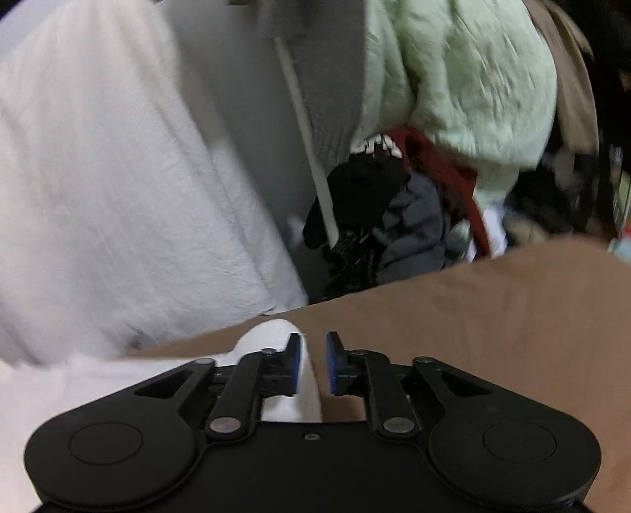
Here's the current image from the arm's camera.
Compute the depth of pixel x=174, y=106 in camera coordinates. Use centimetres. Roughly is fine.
35 cm

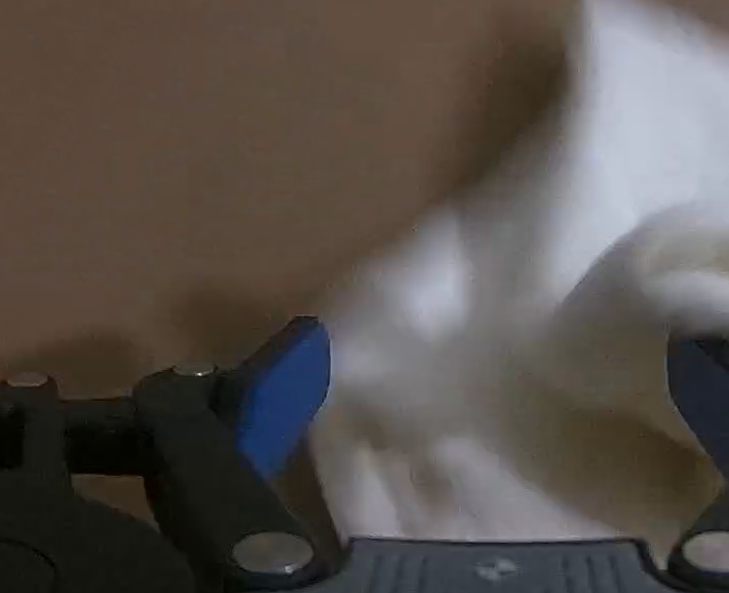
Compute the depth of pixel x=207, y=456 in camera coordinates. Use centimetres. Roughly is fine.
9 cm

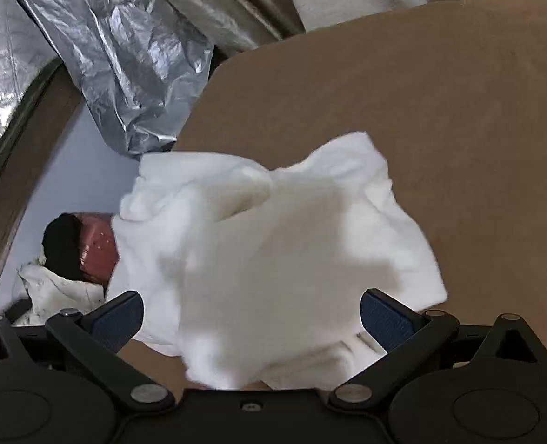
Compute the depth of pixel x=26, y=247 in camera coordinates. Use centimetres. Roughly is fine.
76 cm

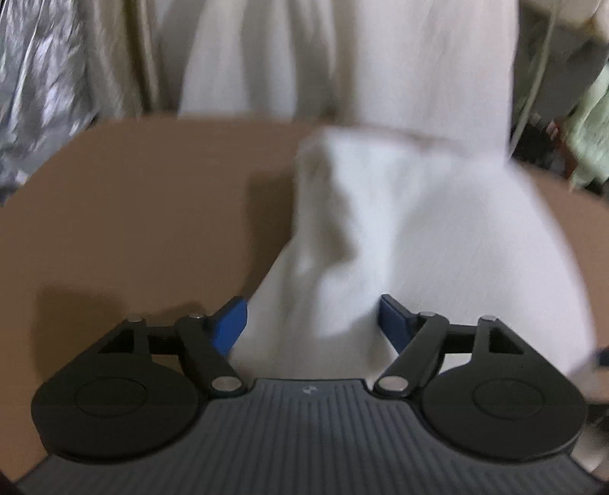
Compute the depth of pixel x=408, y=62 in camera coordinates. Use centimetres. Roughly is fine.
48 cm

